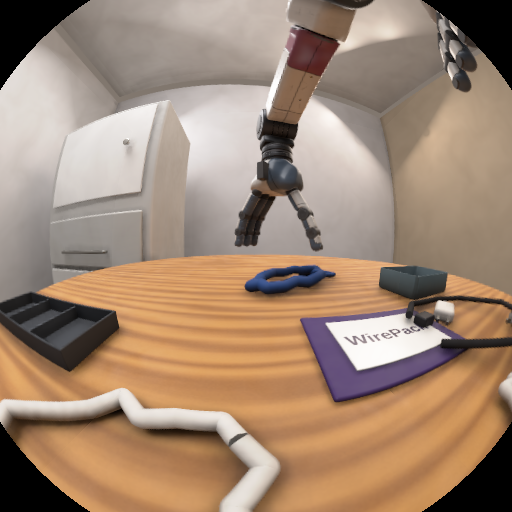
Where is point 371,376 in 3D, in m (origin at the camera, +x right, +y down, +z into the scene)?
(0.083, 0.086, 0.093)

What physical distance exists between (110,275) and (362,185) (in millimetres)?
2158

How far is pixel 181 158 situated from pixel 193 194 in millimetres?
508

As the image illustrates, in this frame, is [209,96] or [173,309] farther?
[209,96]

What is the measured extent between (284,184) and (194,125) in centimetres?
175.0

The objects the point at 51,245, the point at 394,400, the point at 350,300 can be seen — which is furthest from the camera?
the point at 51,245

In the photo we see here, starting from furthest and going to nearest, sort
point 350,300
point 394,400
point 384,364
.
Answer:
point 350,300 → point 384,364 → point 394,400

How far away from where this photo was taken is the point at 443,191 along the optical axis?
3.244 ft

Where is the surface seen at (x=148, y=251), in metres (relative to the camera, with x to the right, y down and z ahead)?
(-0.466, -0.020, 0.704)

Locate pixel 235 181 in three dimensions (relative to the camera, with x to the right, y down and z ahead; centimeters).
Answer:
(-18.1, -65.8, 152.6)

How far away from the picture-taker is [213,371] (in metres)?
0.12

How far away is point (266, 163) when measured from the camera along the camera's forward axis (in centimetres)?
27.9

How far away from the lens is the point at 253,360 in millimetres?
134

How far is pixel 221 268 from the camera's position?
568mm

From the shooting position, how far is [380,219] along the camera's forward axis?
5.641 ft

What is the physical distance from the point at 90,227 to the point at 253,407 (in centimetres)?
100.7

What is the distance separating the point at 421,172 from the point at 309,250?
153.7cm

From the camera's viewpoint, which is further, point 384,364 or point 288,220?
point 288,220

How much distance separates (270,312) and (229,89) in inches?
87.55

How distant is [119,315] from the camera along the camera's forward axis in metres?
0.18

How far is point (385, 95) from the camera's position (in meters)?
1.29

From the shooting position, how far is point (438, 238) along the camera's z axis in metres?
1.12

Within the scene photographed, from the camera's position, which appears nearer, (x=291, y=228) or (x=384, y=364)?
(x=384, y=364)
